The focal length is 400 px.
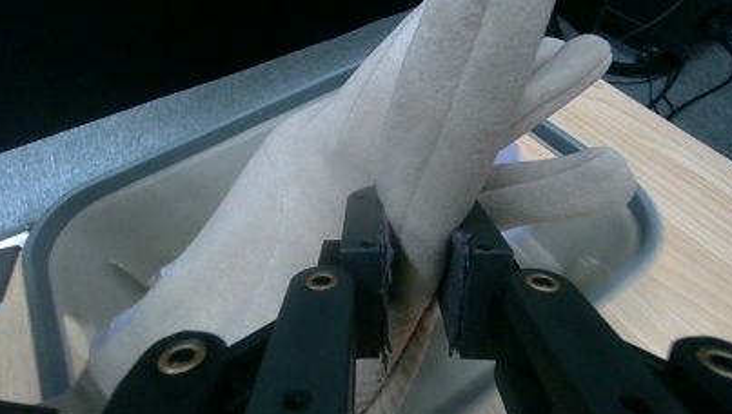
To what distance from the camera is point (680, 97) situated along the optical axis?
128.4 centimetres

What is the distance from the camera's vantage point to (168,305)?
0.387 ft

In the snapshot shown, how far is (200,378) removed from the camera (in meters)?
0.053

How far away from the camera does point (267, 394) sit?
0.048m

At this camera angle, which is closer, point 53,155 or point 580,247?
point 580,247

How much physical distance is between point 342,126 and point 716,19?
1.730 meters

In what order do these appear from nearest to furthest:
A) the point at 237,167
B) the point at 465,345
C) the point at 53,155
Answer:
the point at 465,345 → the point at 237,167 → the point at 53,155

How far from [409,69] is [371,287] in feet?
0.140

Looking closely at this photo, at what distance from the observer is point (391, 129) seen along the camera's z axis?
8.4cm

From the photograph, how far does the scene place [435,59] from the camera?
7.3 cm

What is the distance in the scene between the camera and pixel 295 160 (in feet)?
0.438

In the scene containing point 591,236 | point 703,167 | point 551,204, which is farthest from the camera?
point 703,167

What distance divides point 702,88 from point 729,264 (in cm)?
143.9

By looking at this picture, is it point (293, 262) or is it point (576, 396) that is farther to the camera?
point (293, 262)

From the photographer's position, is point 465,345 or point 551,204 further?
point 551,204

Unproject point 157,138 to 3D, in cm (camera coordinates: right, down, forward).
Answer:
(-71.0, -23.2, 133.9)

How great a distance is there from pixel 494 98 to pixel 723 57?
1880 millimetres

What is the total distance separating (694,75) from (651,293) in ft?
5.017

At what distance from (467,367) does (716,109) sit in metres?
1.534

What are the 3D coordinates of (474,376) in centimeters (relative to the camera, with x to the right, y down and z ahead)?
(6.2, 9.7, 22.4)

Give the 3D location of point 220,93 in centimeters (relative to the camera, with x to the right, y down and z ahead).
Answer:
(-53.3, -41.8, 144.6)

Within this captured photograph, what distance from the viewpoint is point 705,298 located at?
0.245 m

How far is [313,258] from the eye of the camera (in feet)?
0.371
